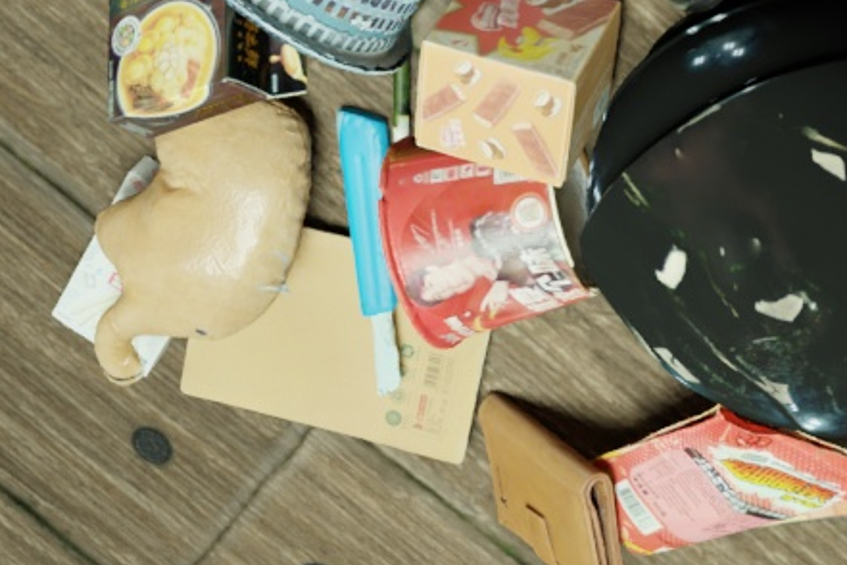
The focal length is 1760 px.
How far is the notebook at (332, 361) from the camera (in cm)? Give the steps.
Edges: (186, 343), (473, 418)
Actual span across the line of sight ~ 20.6 cm
Span in the image = sqrt((473 - 186)**2 + (418 - 343)**2) = 297 px
Depth = focal length * actual span / span in the image = 1760 * 20.6 / 297 = 122.1 cm
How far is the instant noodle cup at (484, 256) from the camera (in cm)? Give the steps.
Edges: (408, 139), (477, 333)
Actual span across the line of sight ~ 12.8 cm
Span in the image = sqrt((477 - 408)**2 + (333 - 139)**2) = 206 px
Depth = focal length * actual span / span in the image = 1760 * 12.8 / 206 = 109.4 cm
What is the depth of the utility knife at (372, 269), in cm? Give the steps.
Edges: (363, 110), (378, 393)
Actual span across the line of sight ~ 19.1 cm
Span in the image = sqrt((378 - 363)**2 + (393 - 110)**2) = 283 px
Depth = focal length * actual span / span in the image = 1760 * 19.1 / 283 = 118.8 cm
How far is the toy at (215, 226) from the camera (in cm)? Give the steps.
Edges: (296, 109), (110, 379)
Actual span across the line of sight ~ 21.7 cm
Span in the image = sqrt((296 - 110)**2 + (379 - 109)**2) = 328 px
Depth = focal length * actual span / span in the image = 1760 * 21.7 / 328 = 116.4 cm
